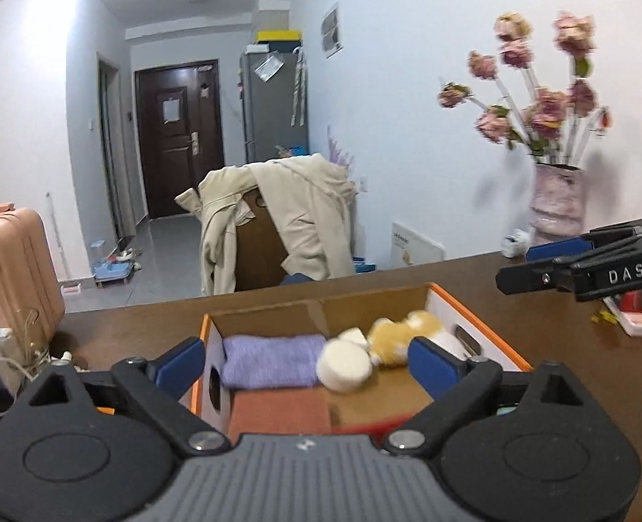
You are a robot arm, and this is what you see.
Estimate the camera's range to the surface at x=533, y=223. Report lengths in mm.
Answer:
664
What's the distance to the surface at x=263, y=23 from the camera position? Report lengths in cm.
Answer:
299.5
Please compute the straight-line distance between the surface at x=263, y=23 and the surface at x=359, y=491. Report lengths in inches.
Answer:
156.1
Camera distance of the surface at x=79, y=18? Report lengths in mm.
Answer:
1768
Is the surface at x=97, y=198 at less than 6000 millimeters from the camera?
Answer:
yes
